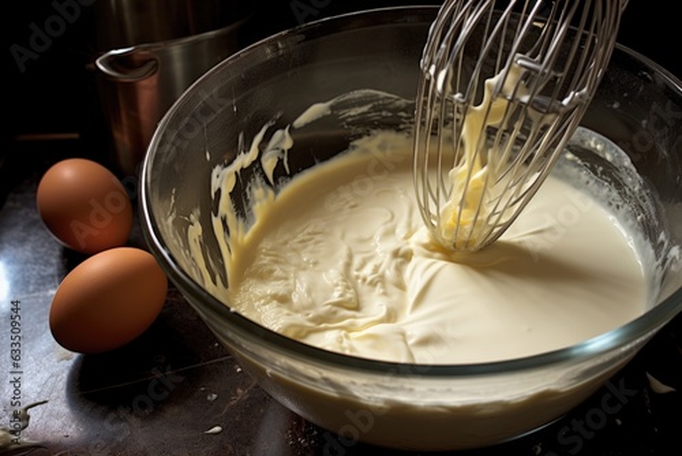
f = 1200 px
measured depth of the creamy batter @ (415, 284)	57.3 cm
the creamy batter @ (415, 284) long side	20.4 cm
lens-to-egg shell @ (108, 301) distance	56.7 cm
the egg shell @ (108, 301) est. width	4.4 cm
